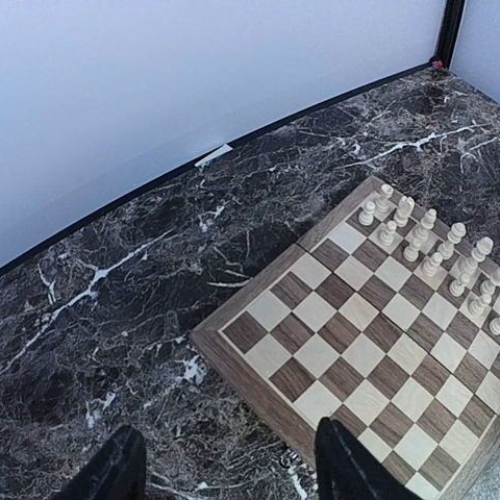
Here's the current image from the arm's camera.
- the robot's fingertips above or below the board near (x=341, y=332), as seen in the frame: Below.
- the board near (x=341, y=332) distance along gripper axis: 19 cm.
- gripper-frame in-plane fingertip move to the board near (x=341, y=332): 10 cm to the right, 10 cm down.
